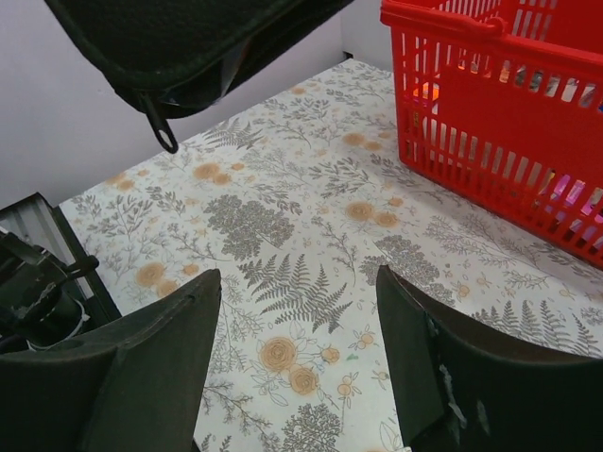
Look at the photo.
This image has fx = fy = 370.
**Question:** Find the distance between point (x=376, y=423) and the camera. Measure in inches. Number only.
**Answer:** 13.6

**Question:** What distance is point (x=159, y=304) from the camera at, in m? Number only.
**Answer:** 0.105

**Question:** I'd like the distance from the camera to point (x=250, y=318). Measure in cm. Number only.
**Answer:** 43.5

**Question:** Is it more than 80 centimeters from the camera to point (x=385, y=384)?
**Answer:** No.

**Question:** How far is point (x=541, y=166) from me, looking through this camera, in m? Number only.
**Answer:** 0.411

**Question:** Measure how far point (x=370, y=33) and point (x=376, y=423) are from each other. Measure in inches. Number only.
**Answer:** 31.4

